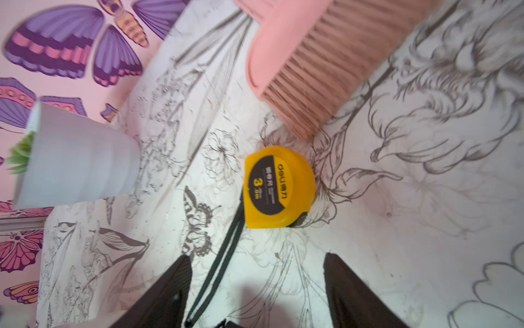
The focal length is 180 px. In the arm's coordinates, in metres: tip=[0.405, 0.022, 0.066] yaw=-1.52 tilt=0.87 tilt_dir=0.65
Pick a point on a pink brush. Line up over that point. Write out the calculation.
Pink brush: at (312, 70)
Spot straight below the gripper: (299, 247)
Gap right in the image ≈ 0.021 m
Gap up in the image ≈ 0.125 m
Image right, in the arm's axes = (cos(yaw), sin(yaw)) = (cos(-1.52), sin(-1.52)) = (0.051, -0.999)
Image up, in the arm's axes = (-sin(yaw), cos(yaw)) = (0.999, 0.051)
Move = gap right × image right + gap up × image up = 0.021 × (0.051, -0.999) + 0.125 × (0.999, 0.051) = (0.126, -0.015) m
Target = tip + move = (0.405, 0.022) + (0.126, -0.015) = (0.531, 0.007) m
Length of the move = √(0.126² + (-0.015)²) = 0.127 m
Already lined up (within 0.02 m)? 0.127 ≥ 0.02, so no
